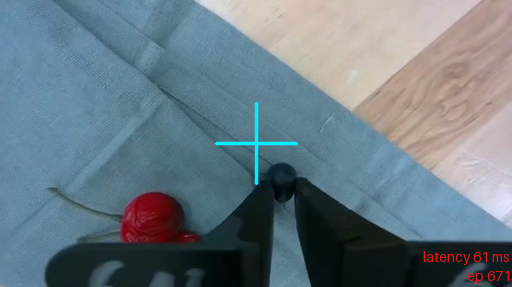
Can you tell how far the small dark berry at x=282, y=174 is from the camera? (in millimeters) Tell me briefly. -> Roughly 104mm from the viewpoint.
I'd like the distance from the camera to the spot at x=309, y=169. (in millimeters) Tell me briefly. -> Depth: 111mm.
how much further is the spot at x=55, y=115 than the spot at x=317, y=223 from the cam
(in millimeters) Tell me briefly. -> Approximately 22mm.
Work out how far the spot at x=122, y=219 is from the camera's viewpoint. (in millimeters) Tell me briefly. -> Depth: 98mm.
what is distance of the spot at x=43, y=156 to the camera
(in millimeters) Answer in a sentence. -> It's roughly 98mm from the lens.
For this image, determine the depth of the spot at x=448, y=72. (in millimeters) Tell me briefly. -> 114mm.
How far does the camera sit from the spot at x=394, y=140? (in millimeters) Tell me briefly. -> Close to 116mm.
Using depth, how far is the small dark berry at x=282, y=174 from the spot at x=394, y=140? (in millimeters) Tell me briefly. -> Around 55mm.
